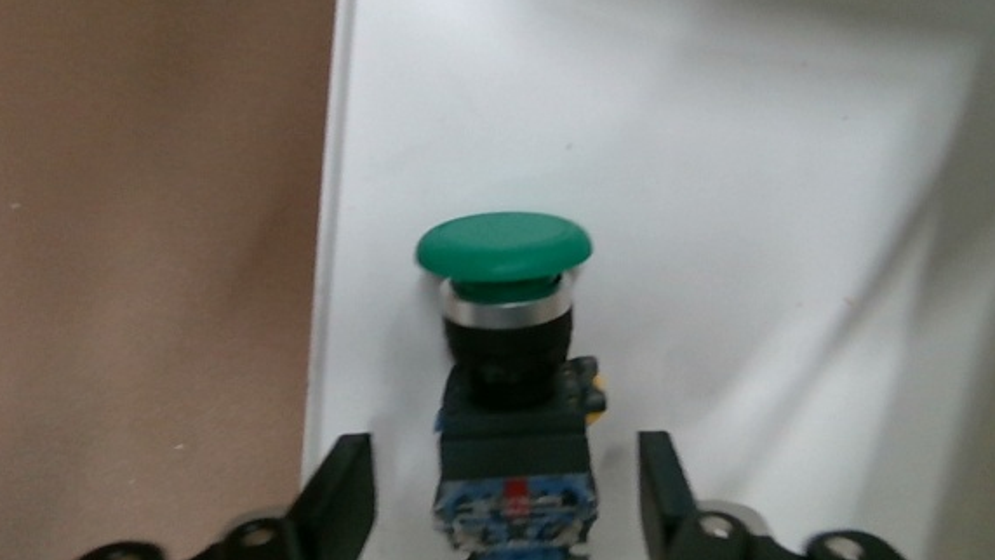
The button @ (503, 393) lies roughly 2.3 centimeters from the fingertips.
